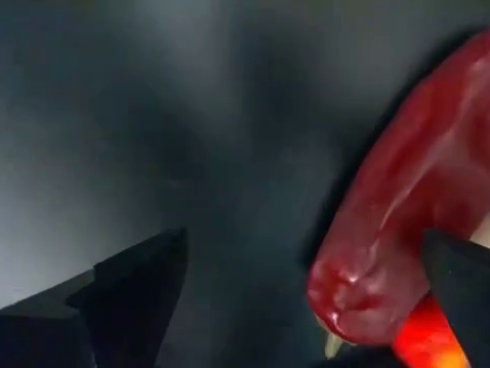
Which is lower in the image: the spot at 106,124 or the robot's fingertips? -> the robot's fingertips
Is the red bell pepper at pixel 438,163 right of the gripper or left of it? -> right
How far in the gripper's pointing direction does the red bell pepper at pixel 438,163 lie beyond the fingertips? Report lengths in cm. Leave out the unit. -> 1.5
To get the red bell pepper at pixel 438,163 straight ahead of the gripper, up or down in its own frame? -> up
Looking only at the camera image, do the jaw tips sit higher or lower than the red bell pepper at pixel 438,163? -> lower
